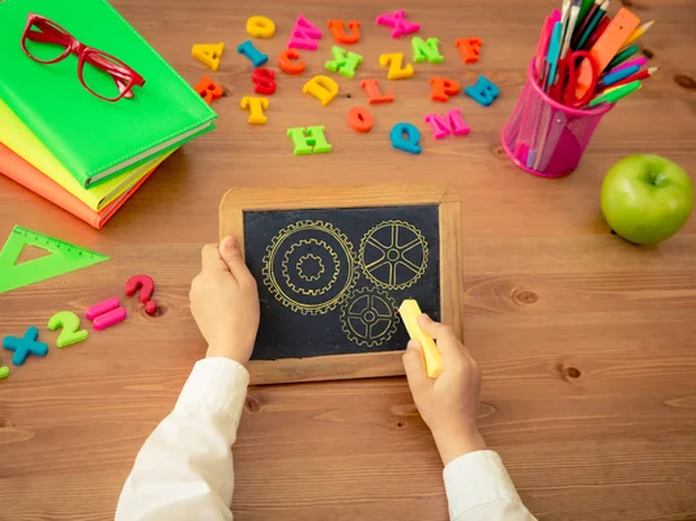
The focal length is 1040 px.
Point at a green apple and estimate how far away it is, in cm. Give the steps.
Location: (647, 199)
Endpoints: (602, 200), (694, 196)
Size in the image = √((694 - 602)² + (200 - 196)²) = 92 px
Real size ≈ 7.9 cm
Depth = focal length × real size / size in the image = 1040 × 7.9 / 92 = 89.3 cm
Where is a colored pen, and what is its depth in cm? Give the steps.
Location: (547, 48)
Endpoints: (542, 86), (555, 9)
Size in the image = √((555 - 542)² + (86 - 9)²) = 78 px
Real size ≈ 6.5 cm
Depth = focal length × real size / size in the image = 1040 × 6.5 / 78 = 86.7 cm
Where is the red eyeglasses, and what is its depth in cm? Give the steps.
Location: (92, 75)
Endpoints: (25, 28), (132, 93)
Size in the image = √((132 - 25)² + (93 - 28)²) = 125 px
Real size ≈ 10.8 cm
Depth = focal length × real size / size in the image = 1040 × 10.8 / 125 = 89.9 cm
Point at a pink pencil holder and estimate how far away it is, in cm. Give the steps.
Location: (547, 132)
Endpoints: (508, 120), (586, 144)
Size in the image = √((586 - 508)² + (144 - 120)²) = 82 px
Real size ≈ 7.3 cm
Depth = focal length × real size / size in the image = 1040 × 7.3 / 82 = 92.6 cm
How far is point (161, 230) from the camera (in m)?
0.886
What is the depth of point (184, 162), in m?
0.928
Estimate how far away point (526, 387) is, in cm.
84.6
